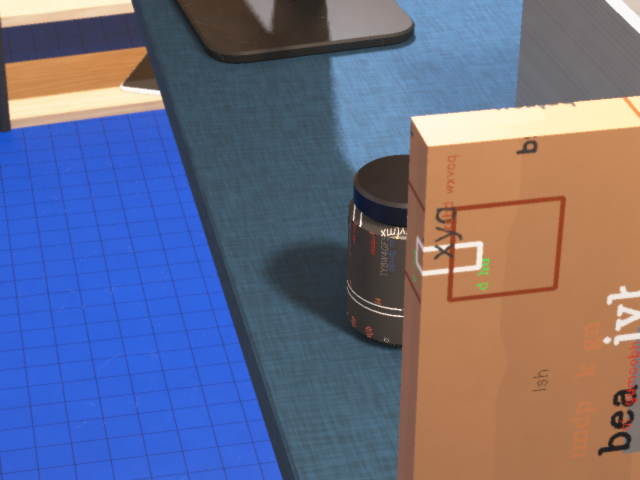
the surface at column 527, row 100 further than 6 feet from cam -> No.
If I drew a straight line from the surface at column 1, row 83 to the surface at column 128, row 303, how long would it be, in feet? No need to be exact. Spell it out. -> Two feet.
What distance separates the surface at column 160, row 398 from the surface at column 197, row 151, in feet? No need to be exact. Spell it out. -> Three feet.
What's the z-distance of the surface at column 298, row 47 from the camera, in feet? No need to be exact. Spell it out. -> Four feet.
